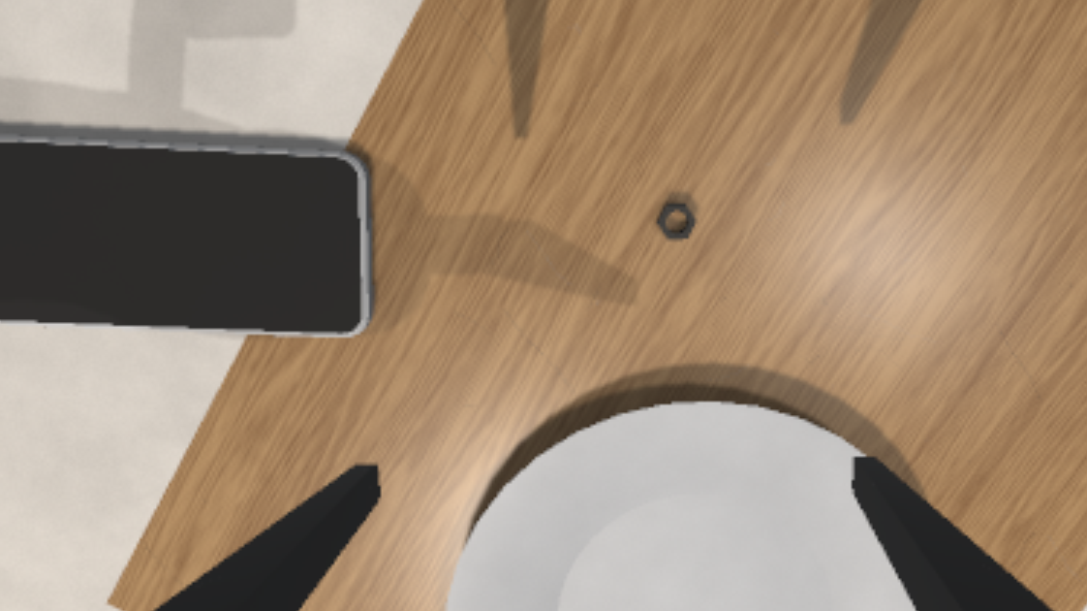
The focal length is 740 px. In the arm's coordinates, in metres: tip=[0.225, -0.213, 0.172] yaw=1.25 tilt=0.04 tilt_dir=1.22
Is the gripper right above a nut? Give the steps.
Nut: pixel (684, 231)
Going straight down, the gripper lands at: (619, 337)
Gap right in the image ≈ 0.025 m
Gap up in the image ≈ 0.041 m
Image right, in the arm's axes = (cos(yaw), sin(yaw)) = (cos(1.25), sin(1.25)) = (0.315, 0.949)
Image up, in the arm's axes = (-sin(yaw), cos(yaw)) = (-0.949, 0.315)
Move = gap right · image right + gap up · image up = 0.025 · (0.315, 0.949) + 0.041 · (-0.949, 0.315) = (-0.031, 0.037) m
New position = tip + move = (0.225, -0.213) + (-0.031, 0.037) = (0.194, -0.176) m
Length of the move = √((-0.031)² + 0.037²) = 0.048 m
Lined up (within 0.02 m)? 0.048 ≥ 0.02, so no
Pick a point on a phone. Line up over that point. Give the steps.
Phone: pixel (167, 237)
Going straight down, the gripper lands at: (619, 337)
Gap right in the image ≈ -0.163 m
Gap up in the image ≈ 0.044 m
Image right, in the arm's axes = (cos(yaw), sin(yaw)) = (cos(1.25), sin(1.25)) = (0.315, 0.949)
Image up, in the arm's axes = (-sin(yaw), cos(yaw)) = (-0.949, 0.315)
Move = gap right · image right + gap up · image up = -0.163 · (0.315, 0.949) + 0.044 · (-0.949, 0.315) = (-0.093, -0.141) m
New position = tip + move = (0.225, -0.213) + (-0.093, -0.141) = (0.132, -0.354) m
Length of the move = √((-0.093)² + (-0.141)²) = 0.169 m
Lined up before the move (within 0.02 m)? 0.169 ≥ 0.02, so no
